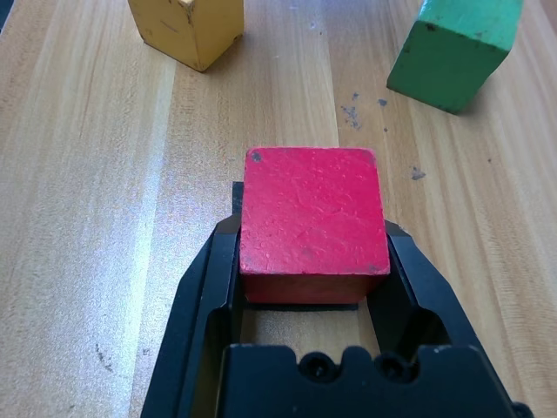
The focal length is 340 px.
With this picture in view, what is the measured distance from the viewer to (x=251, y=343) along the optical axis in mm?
125

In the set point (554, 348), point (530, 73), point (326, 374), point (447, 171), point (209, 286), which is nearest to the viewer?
point (326, 374)

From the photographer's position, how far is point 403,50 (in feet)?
0.511

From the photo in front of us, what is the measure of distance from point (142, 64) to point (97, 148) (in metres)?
0.053

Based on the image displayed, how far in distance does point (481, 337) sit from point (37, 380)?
0.527 ft

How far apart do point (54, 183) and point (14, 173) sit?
1.8 cm

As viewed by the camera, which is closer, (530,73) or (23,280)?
(23,280)

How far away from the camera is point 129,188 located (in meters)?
0.147

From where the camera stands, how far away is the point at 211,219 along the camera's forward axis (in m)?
0.144

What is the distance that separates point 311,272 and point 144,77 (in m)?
0.137

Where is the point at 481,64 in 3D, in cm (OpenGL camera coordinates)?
(8.9, 6.1, -14.6)

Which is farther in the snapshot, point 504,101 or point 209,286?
point 504,101

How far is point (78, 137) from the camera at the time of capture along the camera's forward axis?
156 millimetres

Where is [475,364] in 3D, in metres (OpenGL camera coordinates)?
(0.036, -0.028, -0.060)

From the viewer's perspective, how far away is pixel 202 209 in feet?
0.476

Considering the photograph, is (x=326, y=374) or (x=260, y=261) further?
(x=260, y=261)

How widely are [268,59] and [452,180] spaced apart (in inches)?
4.34

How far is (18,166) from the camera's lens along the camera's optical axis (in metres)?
0.148

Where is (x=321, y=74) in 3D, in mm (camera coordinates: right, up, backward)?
(25, 70, -179)

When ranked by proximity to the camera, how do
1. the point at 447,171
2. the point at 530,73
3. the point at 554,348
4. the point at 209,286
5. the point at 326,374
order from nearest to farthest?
the point at 326,374, the point at 209,286, the point at 554,348, the point at 447,171, the point at 530,73

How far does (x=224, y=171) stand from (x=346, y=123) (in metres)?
0.064

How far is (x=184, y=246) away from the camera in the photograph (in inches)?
5.44

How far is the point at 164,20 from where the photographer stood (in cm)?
15.6
